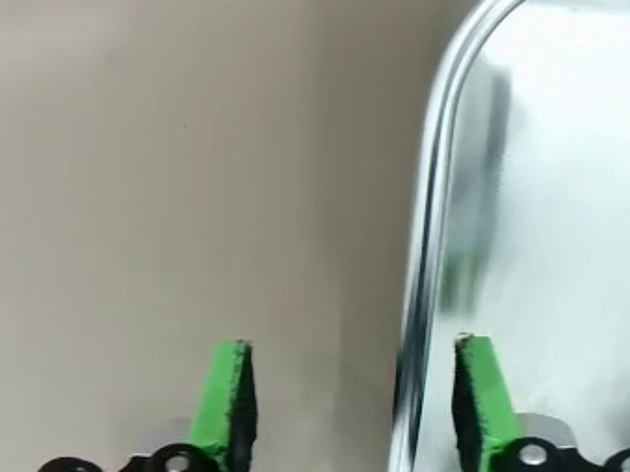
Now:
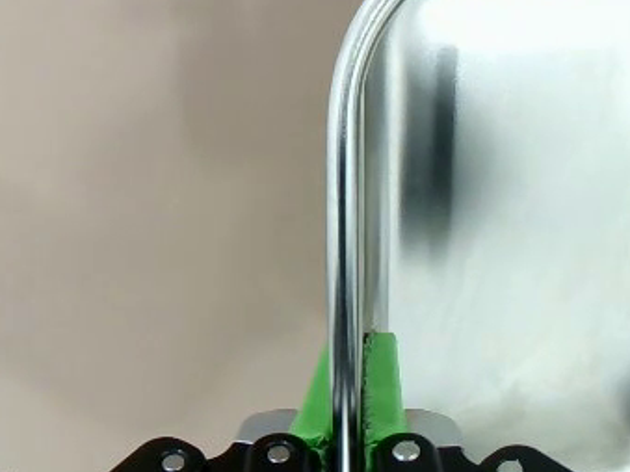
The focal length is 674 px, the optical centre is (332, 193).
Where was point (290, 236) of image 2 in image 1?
out of view
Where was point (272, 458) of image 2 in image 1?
on the gripper
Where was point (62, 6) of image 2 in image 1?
out of view
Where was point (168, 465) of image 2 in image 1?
on the gripper
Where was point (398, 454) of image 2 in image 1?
on the gripper
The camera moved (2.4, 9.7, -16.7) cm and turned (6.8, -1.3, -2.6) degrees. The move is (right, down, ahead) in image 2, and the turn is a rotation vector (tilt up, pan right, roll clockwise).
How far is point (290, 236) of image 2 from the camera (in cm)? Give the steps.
In image 1: out of view, so can't triangulate
Depth by eye ≈ 35.3 cm
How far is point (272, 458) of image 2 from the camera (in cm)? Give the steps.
In image 1: it moves with the camera, so can't triangulate
Depth by eye ≈ 10.5 cm
